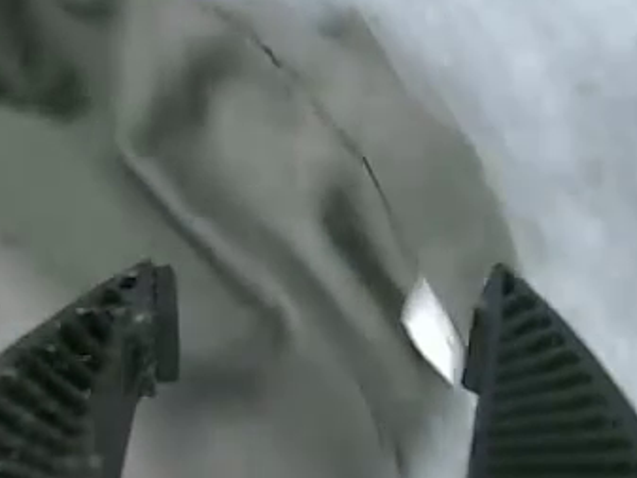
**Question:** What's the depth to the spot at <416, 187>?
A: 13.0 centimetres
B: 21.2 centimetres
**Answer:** B

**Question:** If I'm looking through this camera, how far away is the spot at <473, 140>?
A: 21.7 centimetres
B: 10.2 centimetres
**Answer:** A

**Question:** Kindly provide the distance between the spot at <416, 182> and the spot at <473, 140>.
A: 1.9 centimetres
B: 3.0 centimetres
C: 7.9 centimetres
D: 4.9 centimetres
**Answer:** A

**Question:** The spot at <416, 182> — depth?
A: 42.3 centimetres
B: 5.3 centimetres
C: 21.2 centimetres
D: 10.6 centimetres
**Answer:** C

